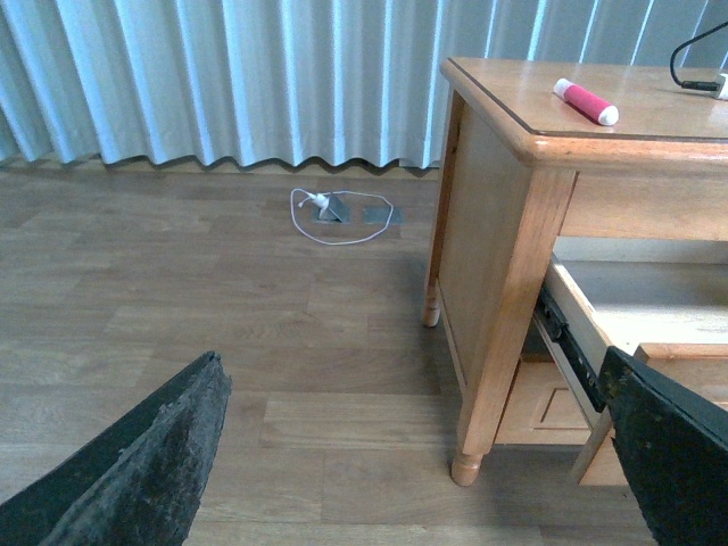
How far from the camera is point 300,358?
852mm

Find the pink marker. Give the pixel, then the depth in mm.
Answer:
(585, 99), 395 mm

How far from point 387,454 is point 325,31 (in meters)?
1.211

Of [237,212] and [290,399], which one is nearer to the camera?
[290,399]

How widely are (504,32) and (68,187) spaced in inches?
55.99

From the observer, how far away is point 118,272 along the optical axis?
1053 mm

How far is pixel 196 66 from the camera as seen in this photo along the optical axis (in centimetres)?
139.6

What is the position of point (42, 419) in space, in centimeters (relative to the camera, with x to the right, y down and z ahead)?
(-51.6, 22.4, 72.2)

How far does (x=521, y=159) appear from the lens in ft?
1.163

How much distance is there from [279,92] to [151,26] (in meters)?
0.402

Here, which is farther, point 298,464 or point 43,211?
point 43,211

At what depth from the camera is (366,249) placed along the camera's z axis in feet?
3.888

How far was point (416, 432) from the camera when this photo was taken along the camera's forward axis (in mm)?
719

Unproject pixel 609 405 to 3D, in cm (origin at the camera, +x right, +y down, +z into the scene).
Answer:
(5.3, 2.7, 9.7)

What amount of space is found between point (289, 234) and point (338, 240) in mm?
136

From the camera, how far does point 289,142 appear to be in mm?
1522

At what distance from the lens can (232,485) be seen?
2.088 feet

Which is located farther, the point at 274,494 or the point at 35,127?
the point at 35,127
